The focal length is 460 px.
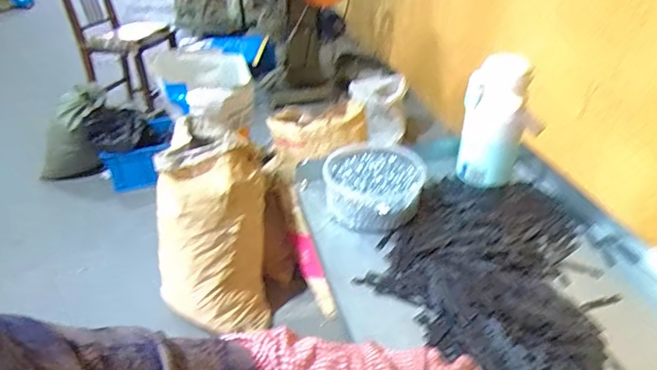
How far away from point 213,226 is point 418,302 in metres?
0.890

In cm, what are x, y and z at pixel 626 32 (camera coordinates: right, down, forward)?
(95.5, -48.8, 145.7)

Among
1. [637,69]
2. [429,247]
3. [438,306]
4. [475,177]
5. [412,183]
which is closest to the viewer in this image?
[438,306]

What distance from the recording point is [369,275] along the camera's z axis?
588 mm

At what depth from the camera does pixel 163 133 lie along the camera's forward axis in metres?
2.295

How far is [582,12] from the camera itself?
161.7 cm

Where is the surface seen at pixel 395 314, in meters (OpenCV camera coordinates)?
(0.079, 0.151, 0.534)

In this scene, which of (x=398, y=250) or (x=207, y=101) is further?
(x=207, y=101)

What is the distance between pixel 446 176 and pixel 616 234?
0.262 metres

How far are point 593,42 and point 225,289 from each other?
1484 mm

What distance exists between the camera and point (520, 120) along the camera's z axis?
2.224ft

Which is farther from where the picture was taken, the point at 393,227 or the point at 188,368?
the point at 393,227

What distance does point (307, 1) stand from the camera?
2724mm

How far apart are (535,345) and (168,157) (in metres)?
1.075

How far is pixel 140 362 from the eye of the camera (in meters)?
0.292

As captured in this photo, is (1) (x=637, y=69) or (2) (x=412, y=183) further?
(1) (x=637, y=69)

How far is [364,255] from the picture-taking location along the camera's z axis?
0.620 meters

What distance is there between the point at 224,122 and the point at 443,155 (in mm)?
1052

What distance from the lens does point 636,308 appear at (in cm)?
53.4

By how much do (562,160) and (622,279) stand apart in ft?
4.094

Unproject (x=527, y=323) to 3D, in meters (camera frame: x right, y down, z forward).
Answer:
(0.217, 0.150, 0.494)

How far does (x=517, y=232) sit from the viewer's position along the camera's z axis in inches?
25.38

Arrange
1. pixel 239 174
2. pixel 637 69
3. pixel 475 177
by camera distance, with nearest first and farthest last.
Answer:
1. pixel 475 177
2. pixel 239 174
3. pixel 637 69
